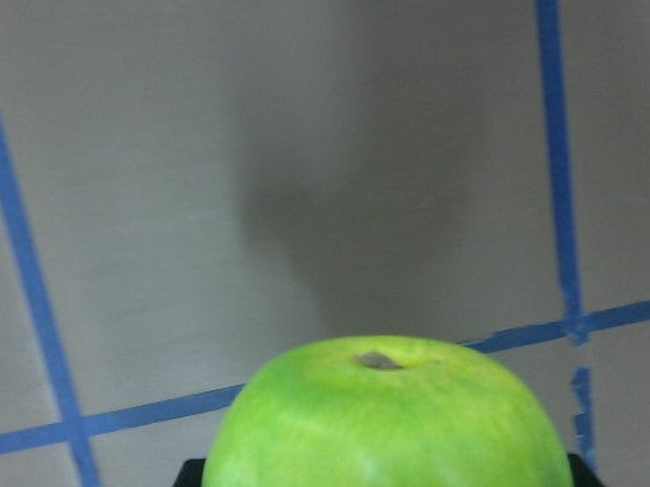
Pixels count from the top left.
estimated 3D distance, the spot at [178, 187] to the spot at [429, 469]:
6.8 inches
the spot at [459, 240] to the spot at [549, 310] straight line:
2.2 inches
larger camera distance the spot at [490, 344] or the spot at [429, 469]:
the spot at [490, 344]
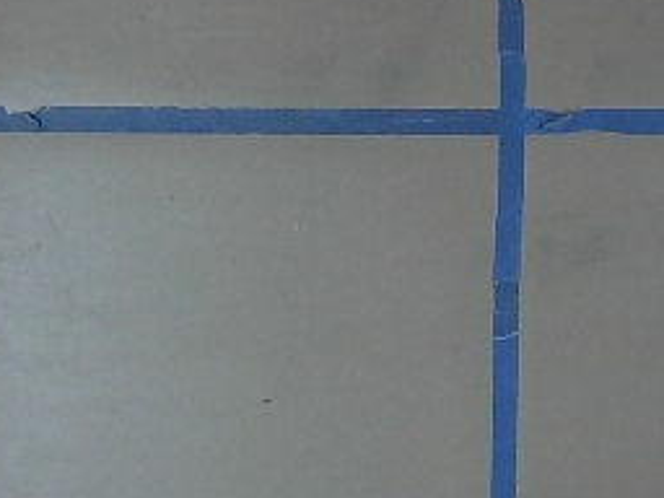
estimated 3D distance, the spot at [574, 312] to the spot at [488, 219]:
2.0 inches
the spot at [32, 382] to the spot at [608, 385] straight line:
8.8 inches
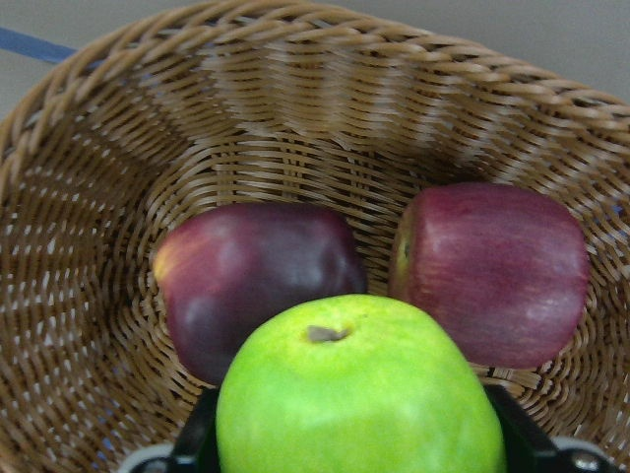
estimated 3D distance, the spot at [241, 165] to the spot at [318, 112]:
1.8 inches
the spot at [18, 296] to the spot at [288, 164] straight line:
5.1 inches
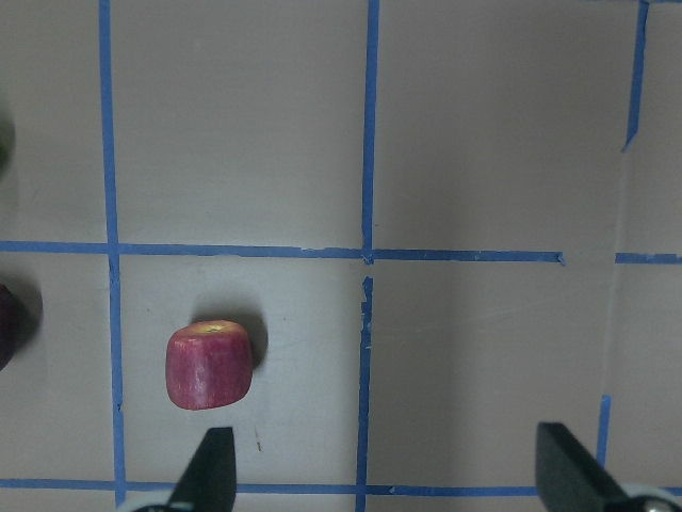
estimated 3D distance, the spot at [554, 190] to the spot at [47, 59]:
18.7 inches
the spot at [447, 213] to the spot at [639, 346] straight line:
9.1 inches
